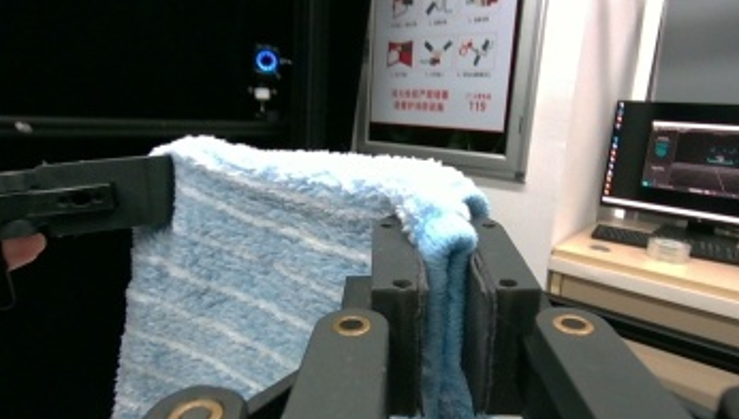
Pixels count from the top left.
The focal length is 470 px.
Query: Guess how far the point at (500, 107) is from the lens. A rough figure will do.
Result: 130 cm
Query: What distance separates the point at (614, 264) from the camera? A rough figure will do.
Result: 118 cm
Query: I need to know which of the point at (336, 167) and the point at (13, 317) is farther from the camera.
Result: the point at (13, 317)
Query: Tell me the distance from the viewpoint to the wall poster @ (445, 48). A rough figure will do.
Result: 138 cm
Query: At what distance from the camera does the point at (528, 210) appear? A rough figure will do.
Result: 130 cm
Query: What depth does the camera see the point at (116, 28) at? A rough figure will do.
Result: 109 cm
